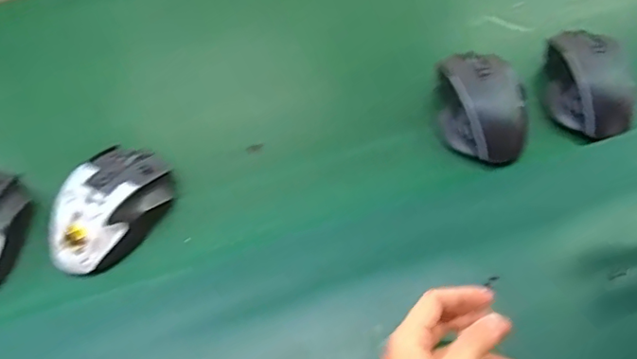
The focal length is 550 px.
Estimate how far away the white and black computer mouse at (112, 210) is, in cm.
44.7
